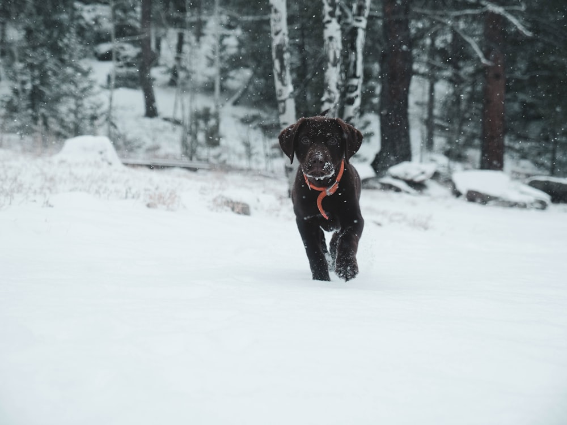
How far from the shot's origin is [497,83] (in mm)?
12492

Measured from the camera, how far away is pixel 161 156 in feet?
63.5

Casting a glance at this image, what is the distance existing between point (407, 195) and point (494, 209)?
2239mm

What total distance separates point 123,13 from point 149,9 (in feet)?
8.61

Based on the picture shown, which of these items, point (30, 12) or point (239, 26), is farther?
point (239, 26)

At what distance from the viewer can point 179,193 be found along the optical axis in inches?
289

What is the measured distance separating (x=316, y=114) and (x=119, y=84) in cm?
1765

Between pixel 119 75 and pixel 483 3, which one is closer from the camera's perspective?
pixel 483 3

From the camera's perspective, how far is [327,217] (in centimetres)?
345

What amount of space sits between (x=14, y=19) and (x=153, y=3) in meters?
8.23

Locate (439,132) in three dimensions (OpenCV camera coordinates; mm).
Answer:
(9940, -5105, 25469)

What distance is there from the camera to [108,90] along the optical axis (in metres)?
27.2

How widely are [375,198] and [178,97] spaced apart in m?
22.3

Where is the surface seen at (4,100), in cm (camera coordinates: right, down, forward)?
(-1426, -573, 2048)

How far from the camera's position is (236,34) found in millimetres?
26625

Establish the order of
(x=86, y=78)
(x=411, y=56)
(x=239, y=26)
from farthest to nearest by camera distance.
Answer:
1. (x=239, y=26)
2. (x=86, y=78)
3. (x=411, y=56)

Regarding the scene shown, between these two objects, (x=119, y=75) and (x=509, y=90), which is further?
(x=119, y=75)

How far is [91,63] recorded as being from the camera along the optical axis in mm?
30344

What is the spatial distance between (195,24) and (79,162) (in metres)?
19.6

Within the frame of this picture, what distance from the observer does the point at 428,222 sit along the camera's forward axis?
815 cm

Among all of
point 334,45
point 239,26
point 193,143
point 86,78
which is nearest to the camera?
point 334,45

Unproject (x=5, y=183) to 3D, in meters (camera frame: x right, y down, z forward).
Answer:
(-4.13, -0.43, 5.96)

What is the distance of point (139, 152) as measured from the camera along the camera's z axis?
21219 millimetres
